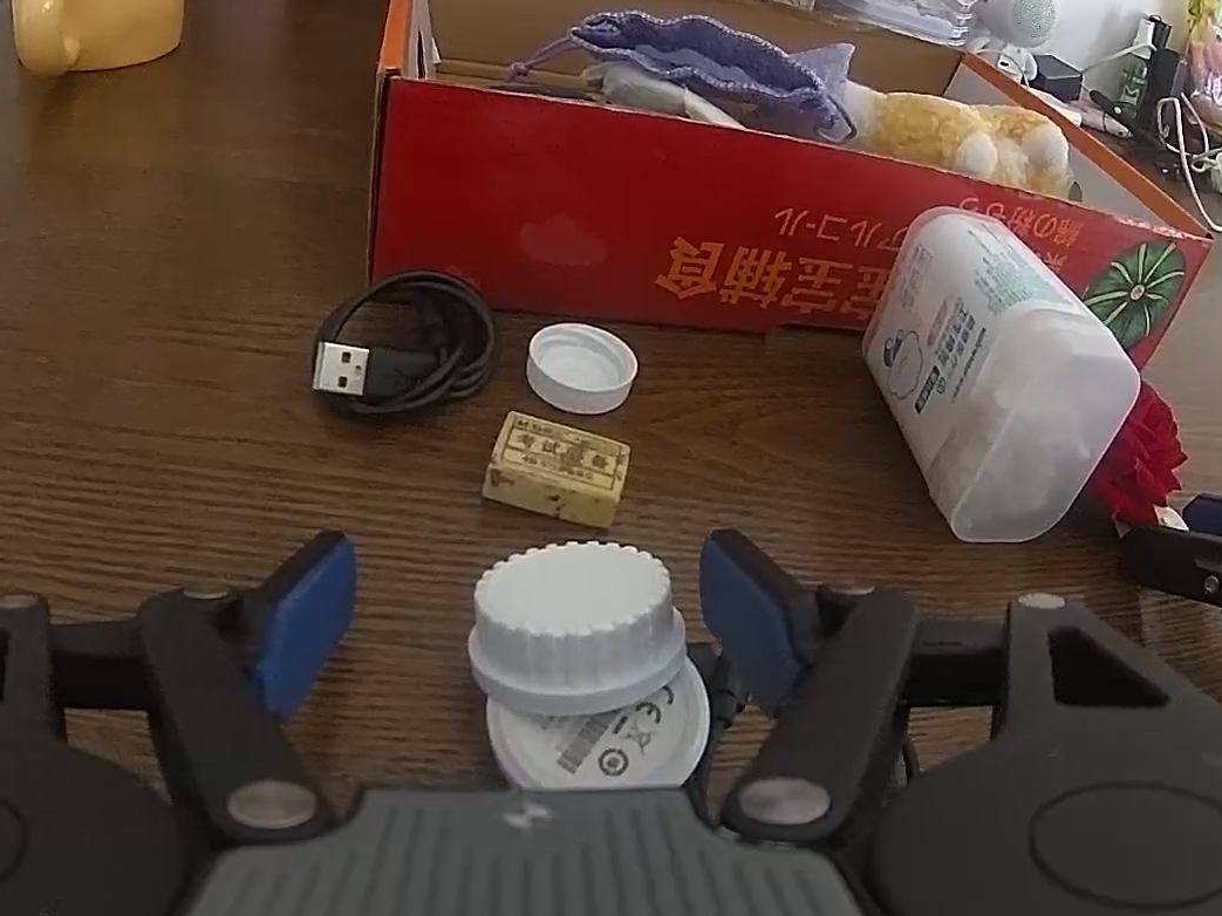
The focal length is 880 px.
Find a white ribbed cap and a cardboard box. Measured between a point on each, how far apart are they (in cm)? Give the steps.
White ribbed cap: at (578, 627), depth ≈ 13.6 cm
Cardboard box: at (578, 209), depth ≈ 24.7 cm
Offset in the image plane ≈ 8.3 cm
Depth offset = 24.7 - 13.6 = 11.1 cm
Distance = √(offset in the image plane² + depth offset²) = √(8.3² + 11.1²) = 13.9 cm
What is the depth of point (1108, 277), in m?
0.280
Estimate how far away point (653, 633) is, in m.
0.140
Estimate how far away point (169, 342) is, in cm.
23.3
